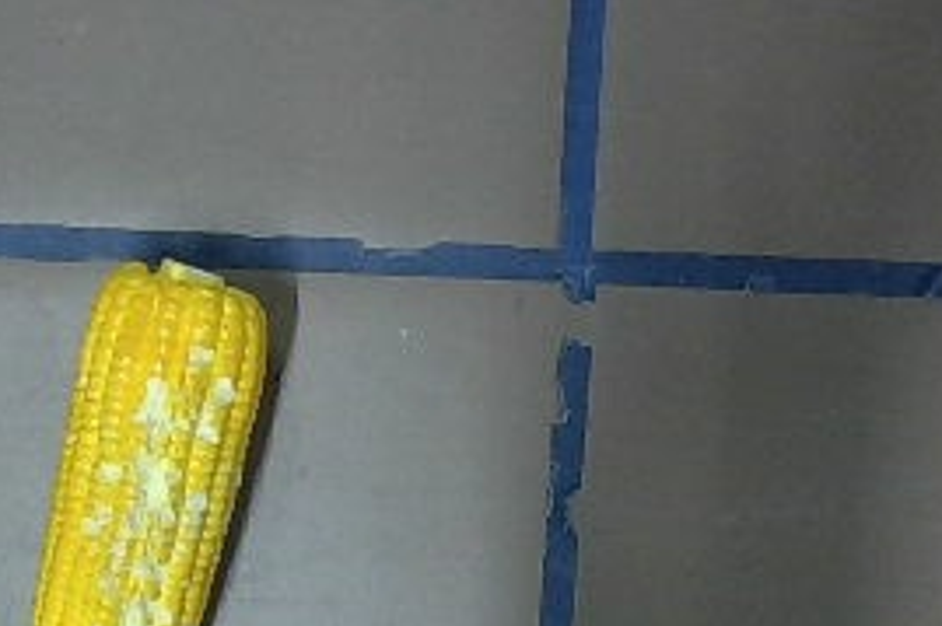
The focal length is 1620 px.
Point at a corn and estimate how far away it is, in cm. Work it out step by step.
Position in the image: (173, 347)
Endpoints: (45, 550), (209, 589)
Apparent span = √((209 - 45)² + (589 - 550)²) = 169 px
Real span ≈ 4.7 cm
Distance from the camera = focal length × real span / apparent span = 1620 × 4.7 / 169 = 45.1 cm
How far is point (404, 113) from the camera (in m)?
0.47
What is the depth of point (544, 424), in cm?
48.3
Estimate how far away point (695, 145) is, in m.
0.46
